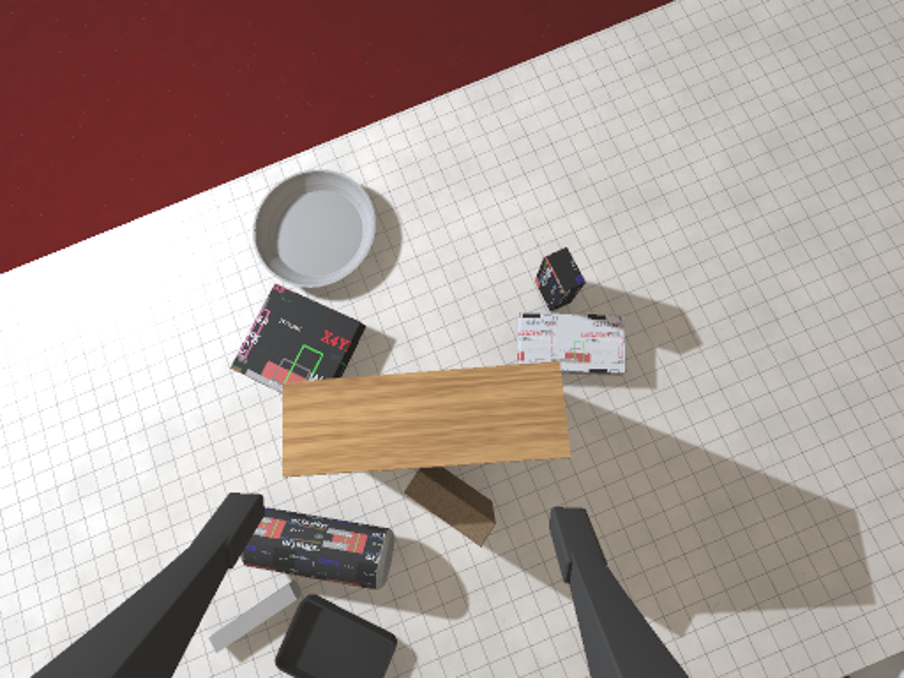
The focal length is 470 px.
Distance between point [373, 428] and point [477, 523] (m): 0.114
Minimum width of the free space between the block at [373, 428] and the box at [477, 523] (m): 0.005
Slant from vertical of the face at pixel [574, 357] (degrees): 90
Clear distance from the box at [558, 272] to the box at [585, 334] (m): 0.006
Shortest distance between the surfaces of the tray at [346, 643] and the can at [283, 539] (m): 0.026
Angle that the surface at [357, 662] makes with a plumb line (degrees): 90
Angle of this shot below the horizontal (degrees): 79
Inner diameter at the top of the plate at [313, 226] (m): 0.131
